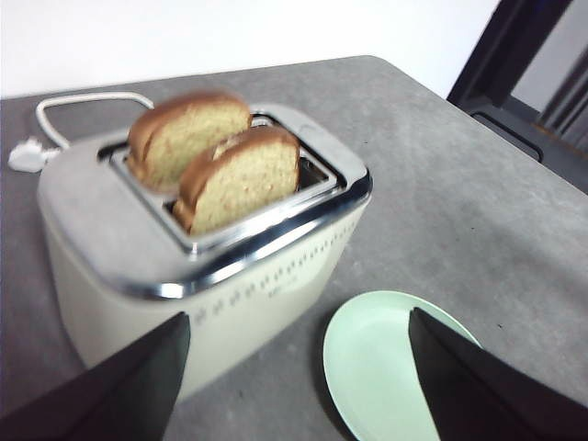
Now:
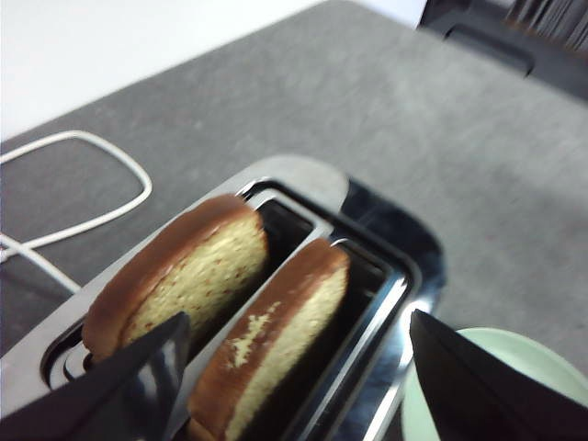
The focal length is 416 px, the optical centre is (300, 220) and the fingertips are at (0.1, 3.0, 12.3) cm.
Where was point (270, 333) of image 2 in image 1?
[237, 148]
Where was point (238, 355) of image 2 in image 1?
[215, 155]
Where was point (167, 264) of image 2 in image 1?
[188, 104]
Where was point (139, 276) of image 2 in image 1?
[169, 106]
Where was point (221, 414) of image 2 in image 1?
[197, 183]
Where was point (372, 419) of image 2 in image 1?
[288, 234]
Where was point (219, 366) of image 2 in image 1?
[203, 157]
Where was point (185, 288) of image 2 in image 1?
[194, 133]
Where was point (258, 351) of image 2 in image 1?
[227, 155]
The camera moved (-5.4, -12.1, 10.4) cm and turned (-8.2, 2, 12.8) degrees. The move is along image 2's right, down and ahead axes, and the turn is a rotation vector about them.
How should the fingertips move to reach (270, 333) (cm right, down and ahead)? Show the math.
Same point in image 1: (237, 148)
Lens distortion: small
With the camera's turn undone = (237, 148) rotated by (8.2, -2, -12.8) degrees = (198, 103)
Parallax in y = 103 − 333 = -230 px
Pixels from centre = 103 − 220 = -117 px
Depth = (focal length × move down − pixels from centre × move ahead) ÷ parallax = (416 × (-12.1) − (-117) × 10.4) ÷ (-230) = (-5033.6 − (-1216.8)) ÷ (-230) = -3816.8 ÷ (-230) = 16.6 cm
Right of the camera = (x − centre x) × depth ÷ focal length = (270 − 300) × 16.6 ÷ 416 = -1.2 cm
Down from the camera = (y − centre y) × depth ÷ focal length = (333 − 220) × 16.6 ÷ 416 = 4.5 cm
Offset = (right, down, depth) − fingertips = (-1.2, 4.5, 16.6) − (0.1, 3.0, 12.3) = (-1.3, 1.5, 4.3) cm
Between the fingers? no
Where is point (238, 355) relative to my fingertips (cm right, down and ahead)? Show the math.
Same point in image 1: (215, 155)
Lens distortion: small
With the camera's turn undone = (215, 155) rotated by (8.2, -2, -12.8) degrees = (177, 115)
Parallax in y = 115 − 355 = -240 px
Pixels from centre = 115 − 220 = -105 px
Depth = (focal length × move down − pixels from centre × move ahead) ÷ parallax = (416 × (-12.1) − (-105) × 10.4) ÷ (-240) = (-5033.6 − (-1092)) ÷ (-240) = -3941.6 ÷ (-240) = 16.4 cm
Right of the camera = (x − centre x) × depth ÷ focal length = (238 − 300) × 16.4 ÷ 416 = -2.4 cm
Down from the camera = (y − centre y) × depth ÷ focal length = (355 − 220) × 16.4 ÷ 416 = 5.3 cm
Offset = (right, down, depth) − fingertips = (-2.4, 5.3, 16.4) − (0.1, 3.0, 12.3) = (-2.5, 2.3, 4.1) cm
Between the fingers? no
